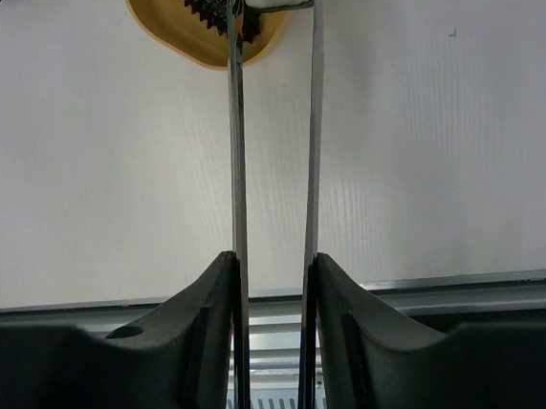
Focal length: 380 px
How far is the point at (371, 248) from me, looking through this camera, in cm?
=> 30.9 cm, roughly.
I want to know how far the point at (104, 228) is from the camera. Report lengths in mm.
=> Depth: 335 mm.
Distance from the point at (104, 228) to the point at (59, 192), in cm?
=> 4.9 cm
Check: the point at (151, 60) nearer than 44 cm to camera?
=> Yes
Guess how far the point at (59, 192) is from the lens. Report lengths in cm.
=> The depth is 32.9 cm.
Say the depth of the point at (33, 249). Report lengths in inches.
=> Looks like 13.9 in.
